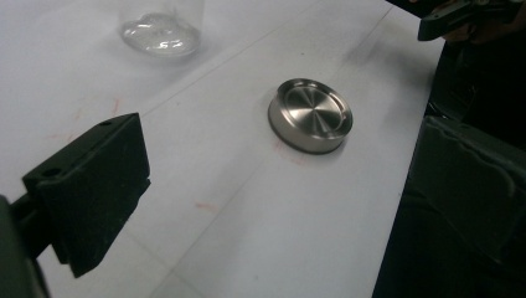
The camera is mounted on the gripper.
Operator: What horizontal direction, left or right, takes the jar to the lid in this picture?
Robot: right
Operator: Assess: is the lid narrow enough for a finger spread of 4 cm?
Robot: no
Operator: Moving the jar toward the lid: up or down, as seen in the picture?
Robot: down
